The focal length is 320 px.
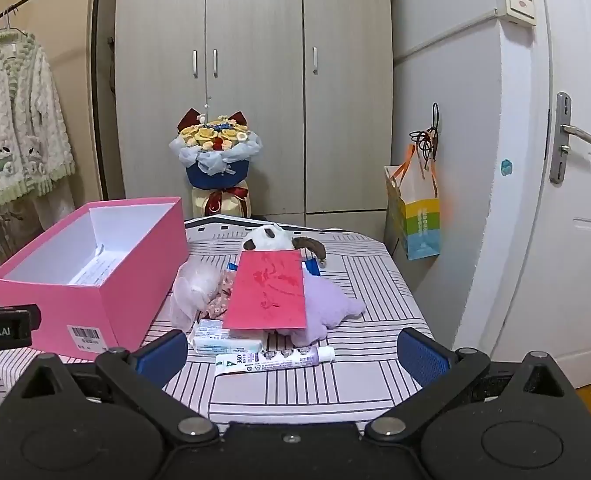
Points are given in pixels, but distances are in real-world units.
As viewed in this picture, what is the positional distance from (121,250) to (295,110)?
2.686 feet

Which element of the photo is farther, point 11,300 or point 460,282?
point 460,282

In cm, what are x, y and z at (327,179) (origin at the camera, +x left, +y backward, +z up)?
(-12.5, -125.2, 23.5)

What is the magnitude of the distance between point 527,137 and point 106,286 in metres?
0.82

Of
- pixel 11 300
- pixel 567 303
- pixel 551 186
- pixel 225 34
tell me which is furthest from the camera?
pixel 225 34

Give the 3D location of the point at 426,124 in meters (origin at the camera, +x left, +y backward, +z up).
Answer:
(-0.425, -0.956, 0.378)

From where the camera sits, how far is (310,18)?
100.2 centimetres

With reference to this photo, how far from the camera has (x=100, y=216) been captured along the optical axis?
0.55 m

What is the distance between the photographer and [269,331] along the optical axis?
390mm

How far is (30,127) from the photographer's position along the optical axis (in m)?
0.88

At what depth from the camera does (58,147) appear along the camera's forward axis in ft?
3.27

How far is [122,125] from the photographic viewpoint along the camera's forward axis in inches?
41.36

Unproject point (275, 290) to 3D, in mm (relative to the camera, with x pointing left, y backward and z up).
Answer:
(24, -393, -61)

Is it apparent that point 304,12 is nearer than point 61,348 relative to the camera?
No

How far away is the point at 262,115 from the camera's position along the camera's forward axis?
1124 millimetres

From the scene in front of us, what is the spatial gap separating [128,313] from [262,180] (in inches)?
36.78

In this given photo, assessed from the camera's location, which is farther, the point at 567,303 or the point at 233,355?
the point at 567,303

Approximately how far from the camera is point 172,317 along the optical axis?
14.91 inches

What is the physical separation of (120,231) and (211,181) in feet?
1.38

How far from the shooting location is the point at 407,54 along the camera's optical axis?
105.1 cm

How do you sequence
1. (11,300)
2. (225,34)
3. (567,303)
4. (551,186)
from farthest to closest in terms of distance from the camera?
(225,34)
(567,303)
(551,186)
(11,300)

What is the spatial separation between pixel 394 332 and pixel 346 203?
946 mm

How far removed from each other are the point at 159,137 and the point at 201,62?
1.045 ft
